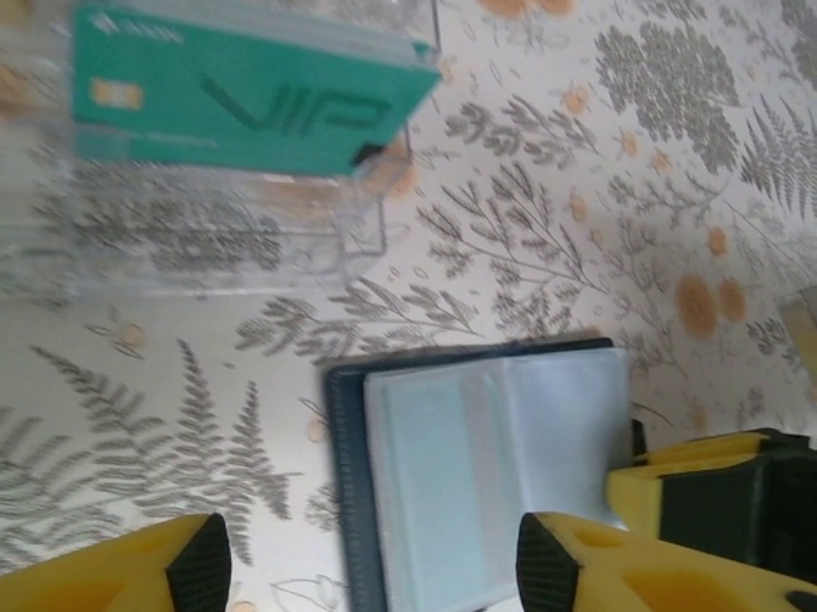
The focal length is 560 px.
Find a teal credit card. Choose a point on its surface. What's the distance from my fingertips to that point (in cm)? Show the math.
Where the fingertips would meet: at (373, 539), depth ≈ 9.4 cm
Teal credit card: at (193, 95), depth ≈ 14.3 cm
Ahead = object depth - fingertip depth = 14.3 - 9.4 = 4.9 cm
Right of the fingertips ≈ -4.5 cm
Down from the fingertips ≈ -9.6 cm
Straight-line distance = sqrt(ahead^2 + right^2 + down^2) = sqrt(4.9^2 + (-4.5)^2 + (-9.6)^2) = 11.7 cm
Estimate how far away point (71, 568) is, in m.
0.07
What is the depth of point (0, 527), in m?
0.16
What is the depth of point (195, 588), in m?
0.08
